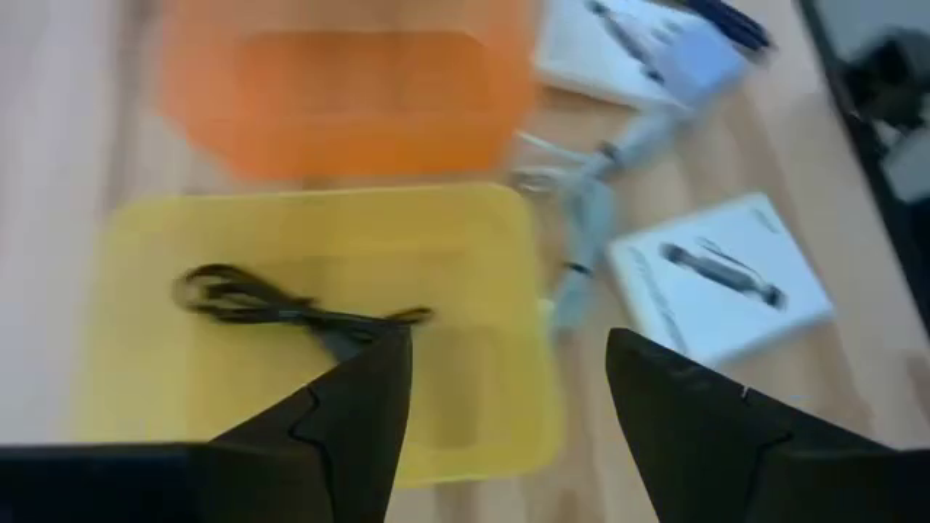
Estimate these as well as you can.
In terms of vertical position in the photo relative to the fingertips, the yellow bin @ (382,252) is further up.
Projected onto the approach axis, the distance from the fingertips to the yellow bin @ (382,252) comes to 0.160 meters.
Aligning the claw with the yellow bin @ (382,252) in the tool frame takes 0.060 meters left and 0.029 meters down.
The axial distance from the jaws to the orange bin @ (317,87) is 0.228 meters.
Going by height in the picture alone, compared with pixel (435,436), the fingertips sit higher.
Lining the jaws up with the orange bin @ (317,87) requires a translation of 0.109 meters left and 0.060 meters up.
